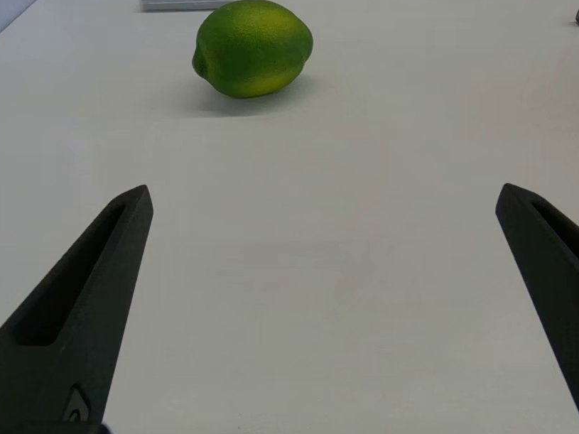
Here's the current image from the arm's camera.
<question>Is point (x=496, y=341) or point (x=566, y=61) the nearer one?
a: point (x=496, y=341) b: point (x=566, y=61)</question>
<answer>a</answer>
<question>Depth to point (x=157, y=248), please.
a: 0.240 metres b: 0.162 metres</question>
<answer>a</answer>
<question>What's the z-distance of point (x=418, y=42) from the camera?
a: 0.118 metres b: 0.221 metres c: 0.415 metres</question>
<answer>c</answer>
<question>Can you see whether point (x=127, y=424) or point (x=193, y=264) is farther from the camera?
a: point (x=193, y=264) b: point (x=127, y=424)</question>
<answer>a</answer>
